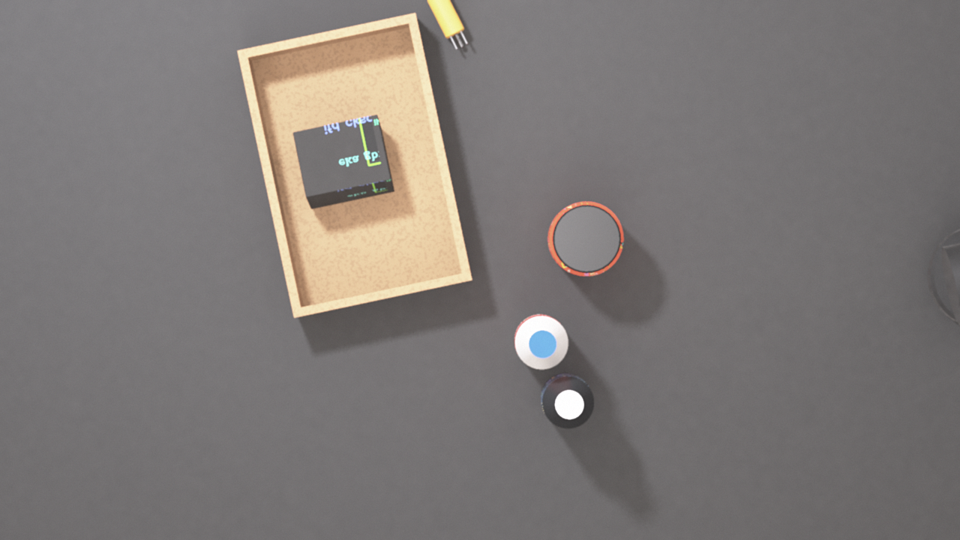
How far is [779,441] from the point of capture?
4088 mm

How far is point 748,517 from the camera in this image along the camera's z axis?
4.089 meters

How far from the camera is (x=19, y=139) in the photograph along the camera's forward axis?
4086 millimetres

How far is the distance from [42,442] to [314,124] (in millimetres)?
468

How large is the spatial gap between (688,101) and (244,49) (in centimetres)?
50.2

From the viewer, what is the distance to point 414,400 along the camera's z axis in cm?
408.8

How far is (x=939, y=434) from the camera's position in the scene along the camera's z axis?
4.088 meters

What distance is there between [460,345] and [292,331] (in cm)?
18.9

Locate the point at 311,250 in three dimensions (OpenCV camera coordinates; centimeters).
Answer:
(-18.8, -2.2, 408.4)

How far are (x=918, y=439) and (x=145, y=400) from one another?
0.867m

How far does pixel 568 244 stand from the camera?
3.977m

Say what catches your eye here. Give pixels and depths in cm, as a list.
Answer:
- box [343,162]: 400.8 cm
- jar [586,238]: 397.7 cm

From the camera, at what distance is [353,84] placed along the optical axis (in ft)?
13.396

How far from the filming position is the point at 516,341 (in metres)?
3.967

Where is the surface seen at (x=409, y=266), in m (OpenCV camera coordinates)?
(-0.079, -0.004, 4.084)
